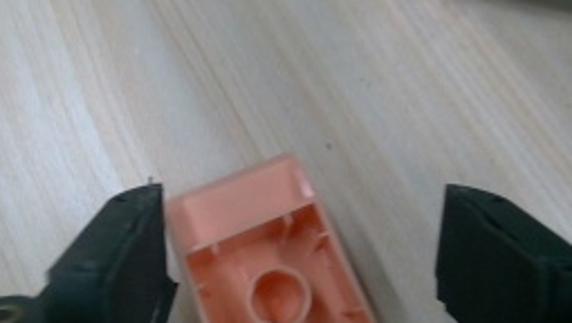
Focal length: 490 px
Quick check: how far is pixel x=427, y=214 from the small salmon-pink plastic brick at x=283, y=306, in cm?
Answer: About 4.8 cm
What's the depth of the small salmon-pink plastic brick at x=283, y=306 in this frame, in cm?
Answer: About 10.0 cm
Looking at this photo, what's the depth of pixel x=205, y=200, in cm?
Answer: About 10.6 cm
